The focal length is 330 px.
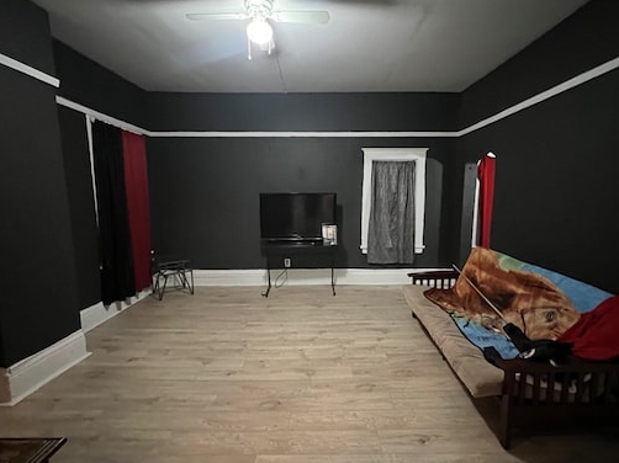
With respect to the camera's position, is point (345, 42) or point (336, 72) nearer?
point (345, 42)

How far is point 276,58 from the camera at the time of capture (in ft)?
11.4

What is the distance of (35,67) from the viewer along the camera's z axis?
8.15 ft

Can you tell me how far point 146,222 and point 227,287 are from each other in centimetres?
138

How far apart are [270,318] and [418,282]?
76.4 inches

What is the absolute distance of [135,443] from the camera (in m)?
1.88

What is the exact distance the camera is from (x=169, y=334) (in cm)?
329

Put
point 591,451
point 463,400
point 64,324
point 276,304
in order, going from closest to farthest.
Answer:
point 591,451 → point 463,400 → point 64,324 → point 276,304

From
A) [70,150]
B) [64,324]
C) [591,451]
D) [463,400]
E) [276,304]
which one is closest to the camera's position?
[591,451]

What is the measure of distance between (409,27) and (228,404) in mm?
3178

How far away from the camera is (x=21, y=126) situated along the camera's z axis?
2.37 metres

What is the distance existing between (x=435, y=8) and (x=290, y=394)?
296 centimetres

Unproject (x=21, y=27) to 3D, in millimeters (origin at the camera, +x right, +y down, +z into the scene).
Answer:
(-1940, -1380, 2405)

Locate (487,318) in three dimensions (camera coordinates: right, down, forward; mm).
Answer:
(1439, 701, 2569)

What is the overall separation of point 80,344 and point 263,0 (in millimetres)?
3002

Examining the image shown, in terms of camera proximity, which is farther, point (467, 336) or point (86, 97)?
point (86, 97)

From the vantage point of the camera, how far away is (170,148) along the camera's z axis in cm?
479

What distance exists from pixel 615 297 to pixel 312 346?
7.10 feet

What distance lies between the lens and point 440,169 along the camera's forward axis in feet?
15.3

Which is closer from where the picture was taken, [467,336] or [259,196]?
[467,336]

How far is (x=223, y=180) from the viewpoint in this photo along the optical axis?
483 centimetres

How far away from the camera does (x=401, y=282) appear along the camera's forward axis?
480 centimetres

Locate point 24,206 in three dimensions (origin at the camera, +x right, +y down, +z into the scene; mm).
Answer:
(-1924, -167, 2376)
